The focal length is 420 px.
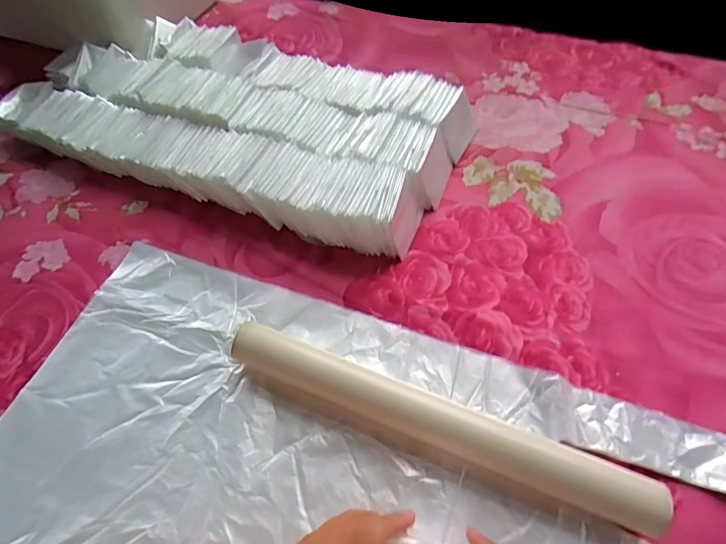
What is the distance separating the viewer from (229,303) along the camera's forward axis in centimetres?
43.6

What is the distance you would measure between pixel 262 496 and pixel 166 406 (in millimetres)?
123

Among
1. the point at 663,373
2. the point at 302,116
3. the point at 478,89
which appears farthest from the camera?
the point at 478,89

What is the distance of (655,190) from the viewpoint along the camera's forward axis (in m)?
0.536

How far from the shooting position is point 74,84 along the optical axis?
55.9 centimetres

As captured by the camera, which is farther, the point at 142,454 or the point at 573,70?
the point at 573,70

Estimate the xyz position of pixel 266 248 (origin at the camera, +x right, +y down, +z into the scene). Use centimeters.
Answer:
(-11.3, -2.8, 47.6)

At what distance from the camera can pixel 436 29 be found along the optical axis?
713 millimetres

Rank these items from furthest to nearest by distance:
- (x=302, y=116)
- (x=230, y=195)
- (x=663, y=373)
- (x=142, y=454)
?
(x=302, y=116), (x=230, y=195), (x=663, y=373), (x=142, y=454)

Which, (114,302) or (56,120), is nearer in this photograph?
(114,302)

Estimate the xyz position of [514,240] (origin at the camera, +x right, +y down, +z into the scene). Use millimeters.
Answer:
(169, -36, 492)

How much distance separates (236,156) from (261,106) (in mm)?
92

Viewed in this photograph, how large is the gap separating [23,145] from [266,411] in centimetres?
52.8

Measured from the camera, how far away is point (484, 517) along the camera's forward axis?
34.3 centimetres

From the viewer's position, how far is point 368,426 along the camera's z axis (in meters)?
0.373

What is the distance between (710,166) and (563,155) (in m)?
0.168

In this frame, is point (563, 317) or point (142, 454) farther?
point (563, 317)

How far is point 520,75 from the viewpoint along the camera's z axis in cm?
65.1

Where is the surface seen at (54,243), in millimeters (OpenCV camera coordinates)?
(-372, -34, 471)

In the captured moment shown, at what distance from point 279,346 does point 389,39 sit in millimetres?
569

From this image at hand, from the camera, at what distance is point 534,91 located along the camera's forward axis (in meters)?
0.632

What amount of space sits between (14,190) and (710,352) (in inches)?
31.56

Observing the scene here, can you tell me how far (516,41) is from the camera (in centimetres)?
69.6
